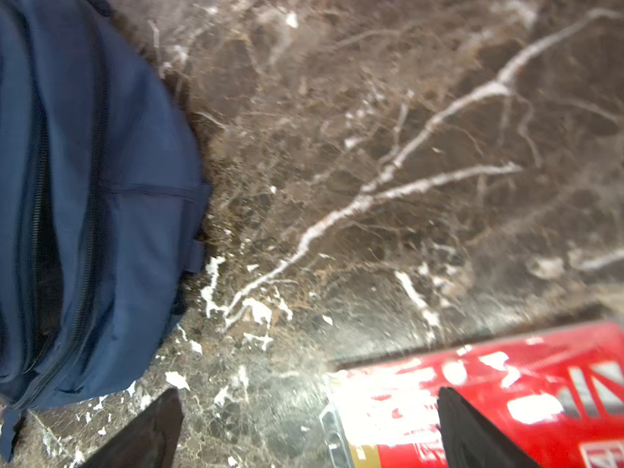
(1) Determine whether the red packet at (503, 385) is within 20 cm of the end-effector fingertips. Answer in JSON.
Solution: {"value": true}
